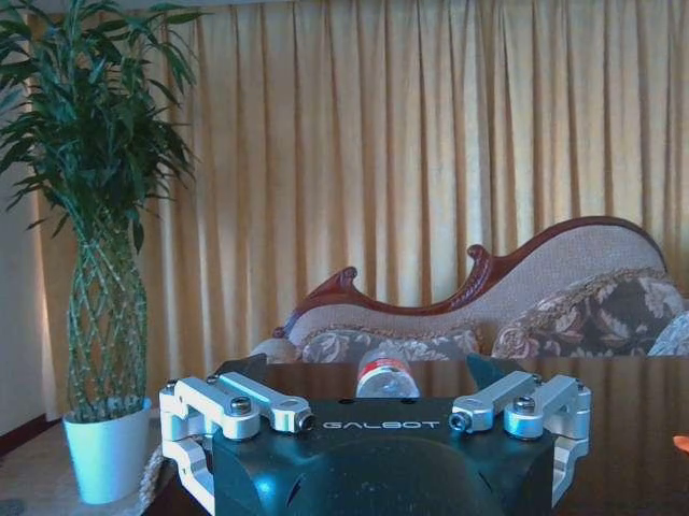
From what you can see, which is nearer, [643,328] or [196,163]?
[643,328]

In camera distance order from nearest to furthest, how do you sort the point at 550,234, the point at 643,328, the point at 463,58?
the point at 643,328 < the point at 550,234 < the point at 463,58

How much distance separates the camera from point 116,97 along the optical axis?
1715 millimetres

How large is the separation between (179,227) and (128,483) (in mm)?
1308

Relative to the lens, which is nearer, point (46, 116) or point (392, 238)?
point (46, 116)

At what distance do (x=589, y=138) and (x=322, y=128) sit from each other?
1488 millimetres

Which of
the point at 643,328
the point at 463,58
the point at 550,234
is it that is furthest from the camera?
the point at 463,58

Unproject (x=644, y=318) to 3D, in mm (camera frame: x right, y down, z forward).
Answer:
(1077, 202, 1521)

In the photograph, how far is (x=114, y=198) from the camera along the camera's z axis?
1.716m

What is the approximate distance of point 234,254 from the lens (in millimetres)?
2419

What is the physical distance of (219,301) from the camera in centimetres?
241.4

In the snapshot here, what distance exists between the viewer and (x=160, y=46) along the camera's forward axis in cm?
190.8

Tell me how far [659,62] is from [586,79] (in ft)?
1.294

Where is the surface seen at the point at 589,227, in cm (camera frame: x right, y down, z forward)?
(104.5, -15.4, 181.3)

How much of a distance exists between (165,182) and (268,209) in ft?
1.999

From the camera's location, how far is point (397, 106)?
7.714 feet

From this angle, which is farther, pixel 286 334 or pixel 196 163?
pixel 196 163

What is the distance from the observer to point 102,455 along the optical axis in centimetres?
167.7

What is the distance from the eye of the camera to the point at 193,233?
2.412m

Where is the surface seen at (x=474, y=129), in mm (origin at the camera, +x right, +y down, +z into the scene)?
(700, -733, 2315)

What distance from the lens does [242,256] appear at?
2422 millimetres

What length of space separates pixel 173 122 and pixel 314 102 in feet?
2.622

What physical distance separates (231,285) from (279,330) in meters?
0.690
